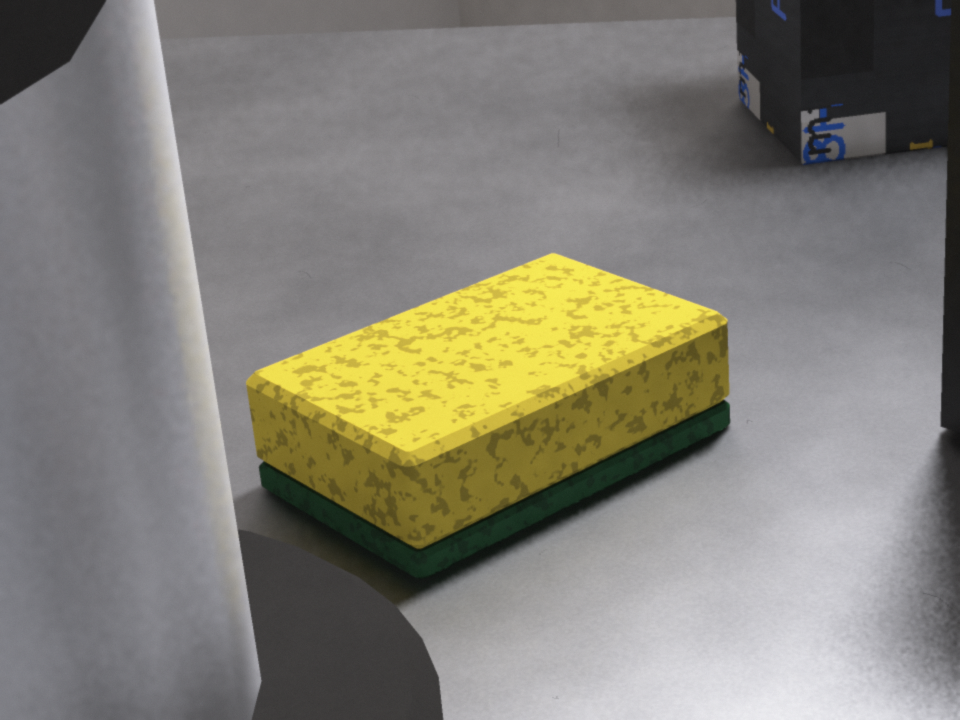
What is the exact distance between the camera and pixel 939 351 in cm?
42.5

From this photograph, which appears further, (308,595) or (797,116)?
(797,116)

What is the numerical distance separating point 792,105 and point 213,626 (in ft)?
1.136

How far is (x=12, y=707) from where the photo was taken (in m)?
0.220

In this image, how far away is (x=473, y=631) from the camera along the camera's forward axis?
0.337 m

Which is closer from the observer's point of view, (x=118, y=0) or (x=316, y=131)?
(x=118, y=0)

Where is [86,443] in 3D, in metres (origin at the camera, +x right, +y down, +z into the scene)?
(-0.045, 0.010, 0.215)

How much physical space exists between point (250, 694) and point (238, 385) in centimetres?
18.7

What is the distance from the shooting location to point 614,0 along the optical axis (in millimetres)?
3541

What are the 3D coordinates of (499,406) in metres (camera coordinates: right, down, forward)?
(0.004, 0.009, 0.358)

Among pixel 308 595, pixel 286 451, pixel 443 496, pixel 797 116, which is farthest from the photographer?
pixel 797 116

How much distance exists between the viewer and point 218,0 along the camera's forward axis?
3312 mm

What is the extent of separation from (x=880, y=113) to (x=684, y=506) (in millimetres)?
212

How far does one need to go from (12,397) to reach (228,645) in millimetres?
55

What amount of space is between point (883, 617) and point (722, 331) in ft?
0.265

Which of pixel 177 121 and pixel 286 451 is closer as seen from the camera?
pixel 286 451

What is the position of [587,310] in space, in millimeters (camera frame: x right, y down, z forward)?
(23, -11, 396)

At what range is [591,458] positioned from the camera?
374mm

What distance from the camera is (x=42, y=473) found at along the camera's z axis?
213 millimetres

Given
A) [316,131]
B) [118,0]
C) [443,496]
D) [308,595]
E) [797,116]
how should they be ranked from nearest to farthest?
[118,0]
[308,595]
[443,496]
[797,116]
[316,131]

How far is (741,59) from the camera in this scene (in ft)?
1.952

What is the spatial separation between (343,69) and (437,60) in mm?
34

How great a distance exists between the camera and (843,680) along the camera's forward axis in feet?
1.031
